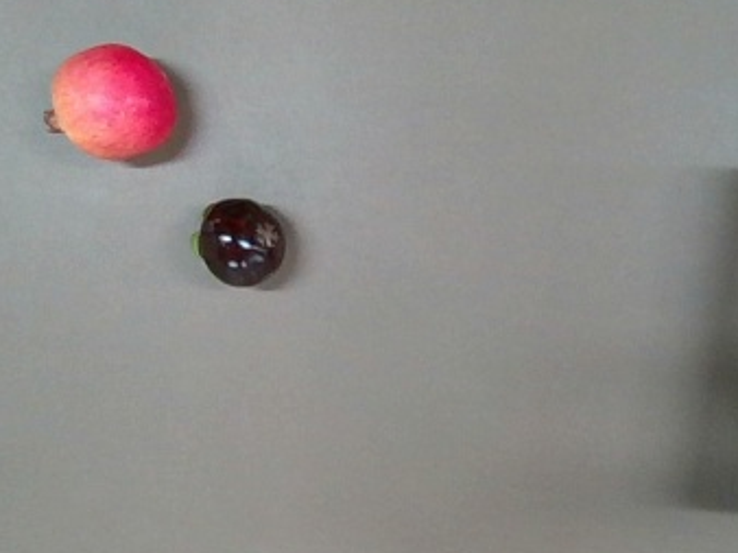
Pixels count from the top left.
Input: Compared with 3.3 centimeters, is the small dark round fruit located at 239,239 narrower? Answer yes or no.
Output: No.
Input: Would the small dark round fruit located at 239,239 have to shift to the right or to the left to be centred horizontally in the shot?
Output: Right.
